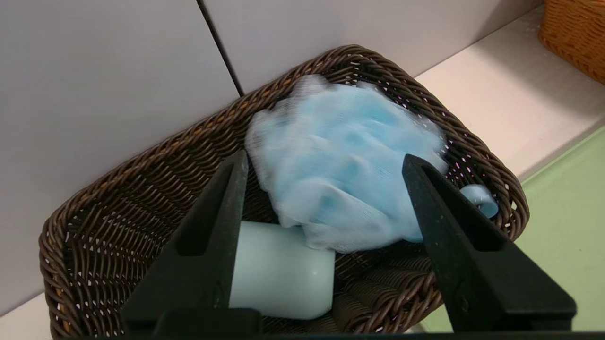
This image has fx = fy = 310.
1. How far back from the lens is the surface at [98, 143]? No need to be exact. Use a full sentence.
The camera is separated from the surface at [98, 143] by 9 in.
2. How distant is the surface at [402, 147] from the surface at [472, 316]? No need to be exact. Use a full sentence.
The 3D distance between the surface at [472, 316] and the surface at [402, 147] comes to 6 in.
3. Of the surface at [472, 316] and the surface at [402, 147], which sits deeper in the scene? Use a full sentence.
Of the pair the surface at [472, 316] and the surface at [402, 147], the one farther out is the surface at [402, 147].
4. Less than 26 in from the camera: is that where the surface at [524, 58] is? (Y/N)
Y.
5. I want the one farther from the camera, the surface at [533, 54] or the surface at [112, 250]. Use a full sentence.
Of the surface at [533, 54] and the surface at [112, 250], the more distant from the viewpoint is the surface at [533, 54].
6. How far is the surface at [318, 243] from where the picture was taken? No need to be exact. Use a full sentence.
The surface at [318, 243] appears at a camera distance of 9 in.
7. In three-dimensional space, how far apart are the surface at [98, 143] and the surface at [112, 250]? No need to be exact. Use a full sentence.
As the crow flies, the surface at [98, 143] to the surface at [112, 250] is 4 in.
